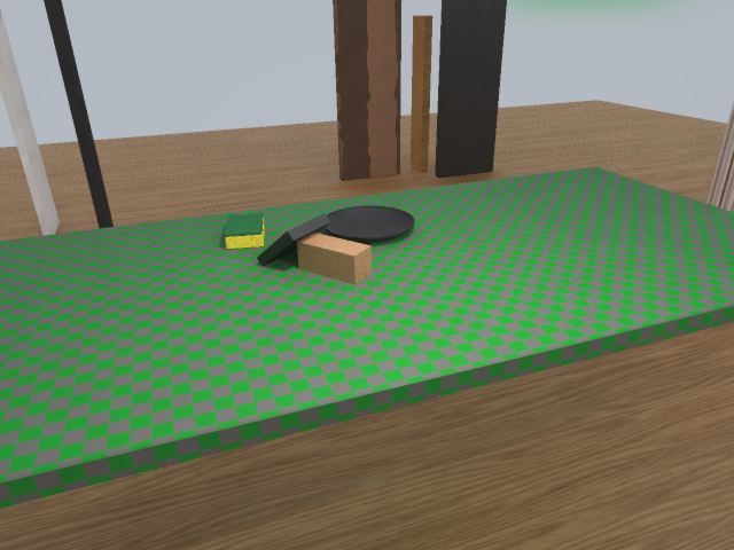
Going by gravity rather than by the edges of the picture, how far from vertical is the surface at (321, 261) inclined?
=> about 0°
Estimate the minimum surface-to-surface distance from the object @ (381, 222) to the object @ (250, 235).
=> about 99 mm
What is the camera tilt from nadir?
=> about 64°
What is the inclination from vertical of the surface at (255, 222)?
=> about 90°
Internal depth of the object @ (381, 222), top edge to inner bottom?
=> about 16 mm
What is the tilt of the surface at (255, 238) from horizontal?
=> about 88°
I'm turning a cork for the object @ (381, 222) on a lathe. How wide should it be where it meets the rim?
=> about 157 mm
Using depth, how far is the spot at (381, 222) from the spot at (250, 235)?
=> about 237 mm
